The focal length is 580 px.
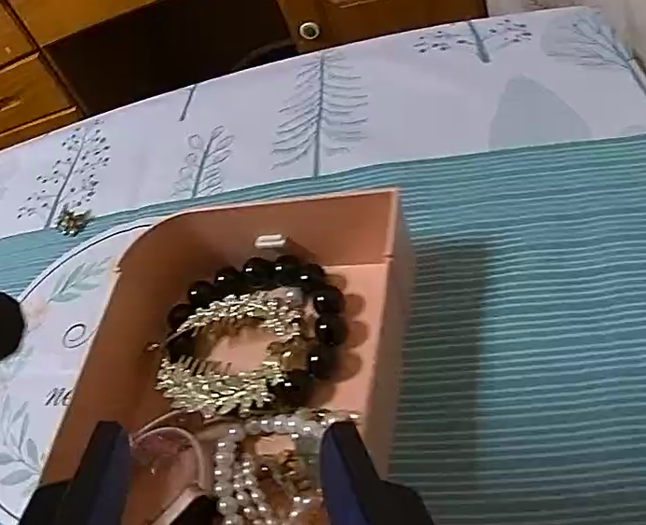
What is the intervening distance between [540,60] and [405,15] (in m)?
0.633

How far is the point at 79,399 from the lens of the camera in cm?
22.0

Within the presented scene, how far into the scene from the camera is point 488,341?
0.768ft

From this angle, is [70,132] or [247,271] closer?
[247,271]

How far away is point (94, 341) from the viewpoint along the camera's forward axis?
0.766 feet

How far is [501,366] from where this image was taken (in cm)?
22.5

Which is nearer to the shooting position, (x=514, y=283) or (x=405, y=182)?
(x=514, y=283)

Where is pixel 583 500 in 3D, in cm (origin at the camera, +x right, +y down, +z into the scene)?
(9.9, 8.4, 18.2)

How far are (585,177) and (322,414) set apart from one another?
0.588 feet

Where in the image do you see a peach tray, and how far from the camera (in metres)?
[394,288], 0.221 metres

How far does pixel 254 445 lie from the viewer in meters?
0.223

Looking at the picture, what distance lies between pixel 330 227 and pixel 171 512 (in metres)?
0.140

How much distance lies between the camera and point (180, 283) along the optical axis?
28.2 centimetres

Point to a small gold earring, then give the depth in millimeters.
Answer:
[71,221], 370 millimeters

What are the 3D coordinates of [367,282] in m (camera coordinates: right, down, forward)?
(0.021, 0.009, 0.267)

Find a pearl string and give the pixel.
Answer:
(250,512)

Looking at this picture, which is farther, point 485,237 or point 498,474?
point 485,237

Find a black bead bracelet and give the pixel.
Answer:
(328,314)

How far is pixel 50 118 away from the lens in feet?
3.732

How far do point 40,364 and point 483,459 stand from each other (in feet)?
0.813

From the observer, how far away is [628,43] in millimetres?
372
